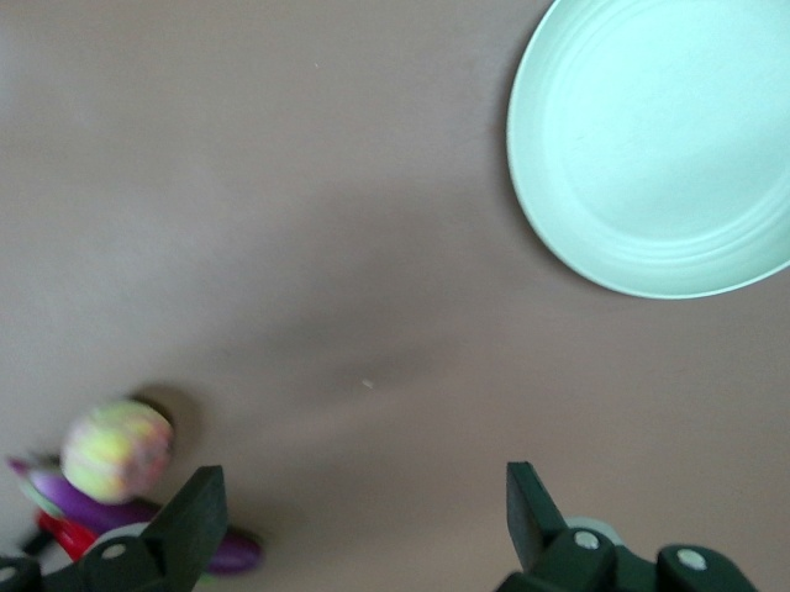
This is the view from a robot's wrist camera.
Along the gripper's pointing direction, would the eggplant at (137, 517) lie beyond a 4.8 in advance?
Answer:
yes
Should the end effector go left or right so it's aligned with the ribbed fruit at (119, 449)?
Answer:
left
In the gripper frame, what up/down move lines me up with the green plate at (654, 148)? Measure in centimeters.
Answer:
14.1 cm up
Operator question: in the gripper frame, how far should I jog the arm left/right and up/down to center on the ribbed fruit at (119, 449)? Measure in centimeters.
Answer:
20.3 cm to the left / 8.1 cm down
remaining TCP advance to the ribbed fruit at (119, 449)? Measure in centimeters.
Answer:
~19.7 cm
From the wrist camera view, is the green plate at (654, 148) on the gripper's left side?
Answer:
no
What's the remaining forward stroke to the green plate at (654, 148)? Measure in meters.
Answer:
~0.168 m
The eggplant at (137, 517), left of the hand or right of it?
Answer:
left
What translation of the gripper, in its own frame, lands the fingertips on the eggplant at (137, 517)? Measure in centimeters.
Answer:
22.3 cm to the left / 16.9 cm down / 24.9 cm forward
